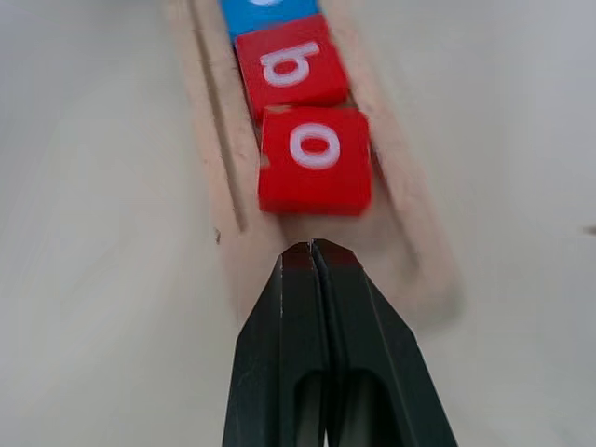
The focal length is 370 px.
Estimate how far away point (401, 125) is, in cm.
12.0
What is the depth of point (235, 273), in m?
0.102
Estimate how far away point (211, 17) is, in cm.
13.1
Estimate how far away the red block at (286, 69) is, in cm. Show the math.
Actual size: about 3.1 cm
Edge pixels: (244, 81), (338, 56)
Size in the image = sqrt((338 - 244)^2 + (81 - 56)^2) = 97 px
Depth = focal length * actual size / size in the image = 370 * 3.1 / 97 = 11.8 cm
